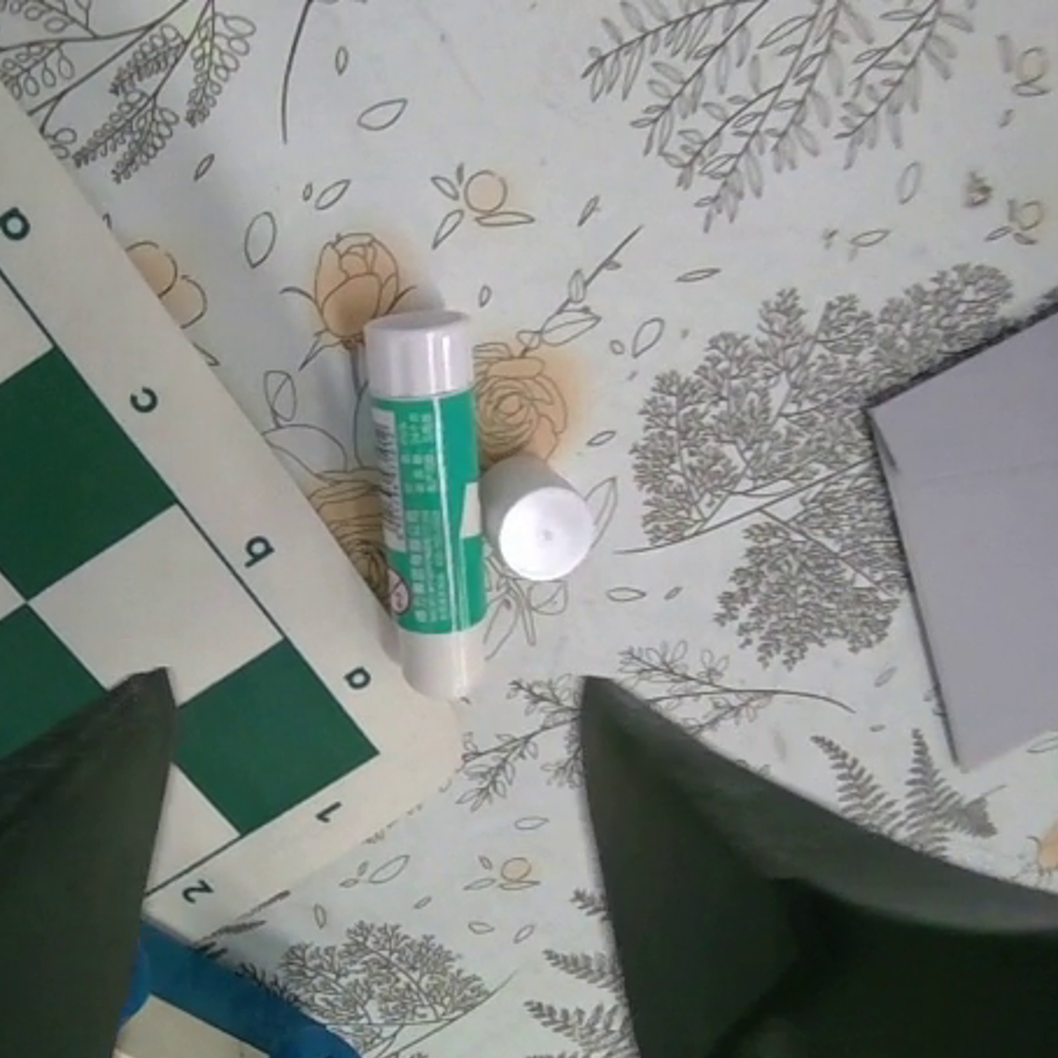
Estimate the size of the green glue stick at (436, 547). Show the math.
Actual span: about 7.7 cm
Endpoints: (414, 312), (451, 697)
Span in the image = sqrt((451 - 414)^2 + (697 - 312)^2) = 387 px
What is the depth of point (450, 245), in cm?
18.8
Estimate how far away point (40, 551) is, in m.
0.197
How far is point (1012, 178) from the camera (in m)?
0.200
